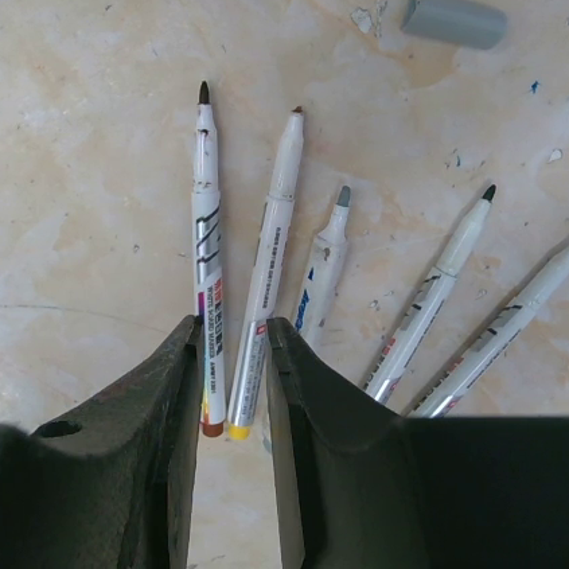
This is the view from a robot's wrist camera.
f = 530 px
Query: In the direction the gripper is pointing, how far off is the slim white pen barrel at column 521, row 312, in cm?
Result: 3 centimeters.
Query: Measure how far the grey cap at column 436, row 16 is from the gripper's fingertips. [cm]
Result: 11 centimeters.
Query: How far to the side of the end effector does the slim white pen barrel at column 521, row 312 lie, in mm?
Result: 105 millimeters right.
